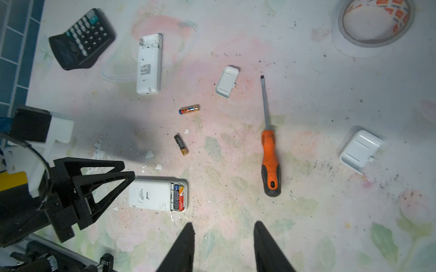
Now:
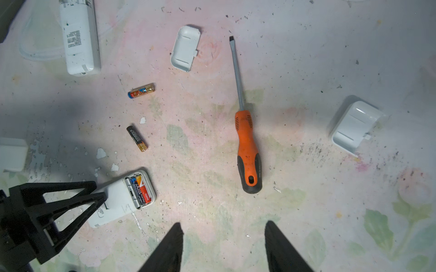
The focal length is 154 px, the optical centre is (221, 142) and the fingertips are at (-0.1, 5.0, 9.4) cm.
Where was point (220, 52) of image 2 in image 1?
[252, 86]
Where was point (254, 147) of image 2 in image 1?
[276, 159]
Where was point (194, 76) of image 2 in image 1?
[231, 102]
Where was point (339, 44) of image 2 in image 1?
[346, 87]
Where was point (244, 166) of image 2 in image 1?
[267, 173]
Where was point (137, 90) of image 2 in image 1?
[186, 108]
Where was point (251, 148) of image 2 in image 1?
[273, 159]
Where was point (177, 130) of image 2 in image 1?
[213, 141]
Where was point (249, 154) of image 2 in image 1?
[272, 164]
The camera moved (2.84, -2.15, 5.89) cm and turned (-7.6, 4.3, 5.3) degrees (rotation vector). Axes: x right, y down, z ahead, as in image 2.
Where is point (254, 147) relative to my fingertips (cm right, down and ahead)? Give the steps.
Same point in image 1: (276, 159)
Lens distortion: small, but non-square pixels can throw off triangulation
Depth ≈ 19.8 cm
Right of the camera = (x - centre x) * depth / focal length = (254 - 221) * 19.8 / 154 = 4.2 cm
Down from the camera = (y - centre y) * depth / focal length = (147 - 142) * 19.8 / 154 = 0.6 cm
Offset = (right, down, depth) - fingertips = (4.2, 0.6, 19.8) - (-0.1, 5.0, 9.4) = (4.3, -4.4, 10.4) cm
Would closing now pinch that exact spot? no
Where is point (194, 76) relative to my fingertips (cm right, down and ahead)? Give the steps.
Same point in image 1: (231, 102)
Lens distortion: small
Without the rotation = (231, 102) rotated by (7.6, -4.3, -5.3) degrees = (215, 79)
Disparity in x = 215 - 194 = 21 px
Pixels from centre = 215 - 221 = -6 px
Depth = (focal length * move right - pixels from centre * move ahead) / disparity = (154 * 2.84 - (-6) * 5.89) / 21 = (437.36 - (-35.34)) / 21 = 472.7 / 21 = 22.5 cm
Right of the camera ≈ -3.9 cm
Down from the camera ≈ -9.0 cm
Offset = (right, down, depth) - fingertips = (-3.9, -9.0, 22.5) - (-0.1, 5.0, 9.4) = (-3.8, -14.0, 13.1) cm
Would closing now pinch that exact spot? no
